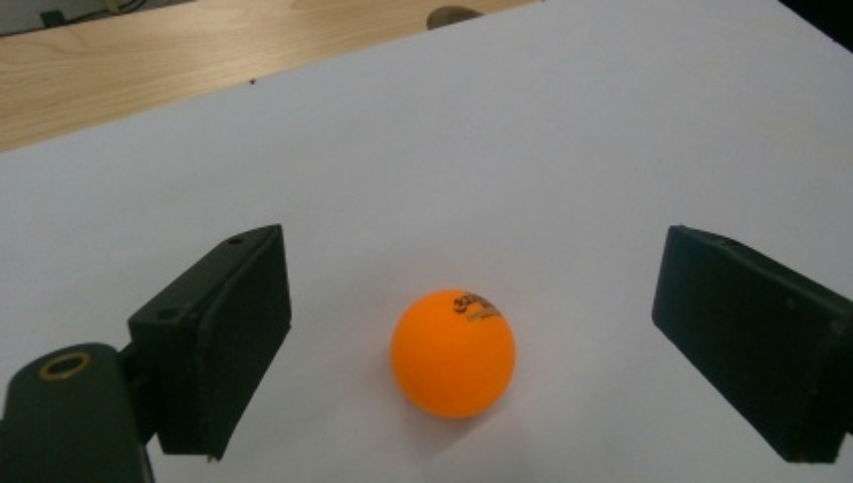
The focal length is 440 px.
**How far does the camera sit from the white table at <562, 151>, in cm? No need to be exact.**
Approximately 22 cm

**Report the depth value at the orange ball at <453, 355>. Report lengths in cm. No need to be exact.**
Approximately 13 cm

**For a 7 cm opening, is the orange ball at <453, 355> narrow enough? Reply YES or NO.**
YES

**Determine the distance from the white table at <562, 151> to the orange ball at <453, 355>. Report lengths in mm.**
Approximately 139 mm

